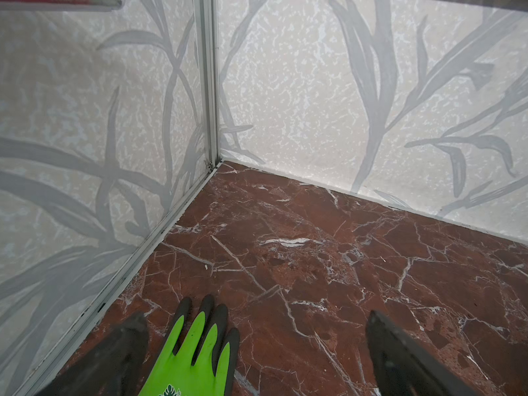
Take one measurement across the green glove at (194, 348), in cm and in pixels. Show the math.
Real span ≈ 9.0 cm
Opposite edges: (164, 343), (236, 356)
Span in pixels = sqrt((236 - 164)^2 + (356 - 343)^2) = 73 px
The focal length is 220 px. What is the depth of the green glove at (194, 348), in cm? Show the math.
Distance from the camera = focal length * real span / span in pixels = 220 * 9.0 / 73 = 27.1 cm
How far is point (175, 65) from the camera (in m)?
0.41
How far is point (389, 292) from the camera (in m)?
0.37
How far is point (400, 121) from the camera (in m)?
0.46
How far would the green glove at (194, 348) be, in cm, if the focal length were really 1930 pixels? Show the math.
Distance from the camera = focal length * real span / span in pixels = 1930 * 9.0 / 73 = 237.9 cm
